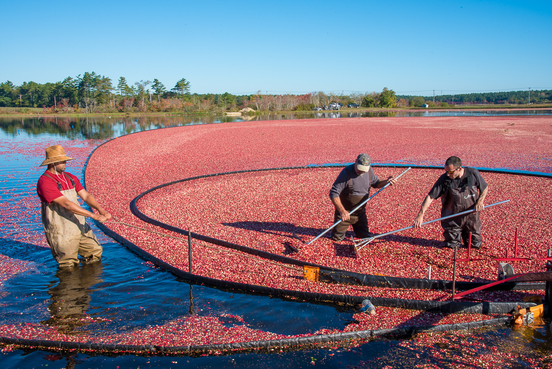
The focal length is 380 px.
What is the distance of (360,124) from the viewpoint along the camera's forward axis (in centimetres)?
3394

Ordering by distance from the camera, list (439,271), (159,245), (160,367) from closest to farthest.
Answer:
(160,367) → (439,271) → (159,245)

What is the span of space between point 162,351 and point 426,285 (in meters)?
3.30

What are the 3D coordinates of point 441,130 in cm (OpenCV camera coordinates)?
(1160, -380, 2689)

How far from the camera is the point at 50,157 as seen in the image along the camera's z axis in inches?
210

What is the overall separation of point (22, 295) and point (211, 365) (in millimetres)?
3090

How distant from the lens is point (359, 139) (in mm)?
22250

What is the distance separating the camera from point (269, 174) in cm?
1261

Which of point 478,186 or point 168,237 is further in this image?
point 168,237

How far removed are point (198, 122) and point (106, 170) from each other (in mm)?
30693

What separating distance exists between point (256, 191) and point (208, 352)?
6465mm

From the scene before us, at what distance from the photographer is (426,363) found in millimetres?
3689

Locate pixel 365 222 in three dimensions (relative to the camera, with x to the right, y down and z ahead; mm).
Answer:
(1479, 624, 6340)

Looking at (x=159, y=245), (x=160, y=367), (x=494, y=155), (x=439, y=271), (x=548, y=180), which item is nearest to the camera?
(x=160, y=367)

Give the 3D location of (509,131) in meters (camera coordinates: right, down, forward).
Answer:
(14.97, -3.38, 24.67)

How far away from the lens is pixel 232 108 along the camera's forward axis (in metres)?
77.1

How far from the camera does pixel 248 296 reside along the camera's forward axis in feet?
16.7

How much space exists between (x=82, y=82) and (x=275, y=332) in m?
83.1

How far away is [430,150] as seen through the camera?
1752 centimetres

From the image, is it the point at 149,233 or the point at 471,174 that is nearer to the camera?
the point at 471,174

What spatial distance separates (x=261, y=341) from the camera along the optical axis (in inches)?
159

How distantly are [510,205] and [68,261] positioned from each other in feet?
28.5

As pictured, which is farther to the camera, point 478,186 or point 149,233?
point 149,233
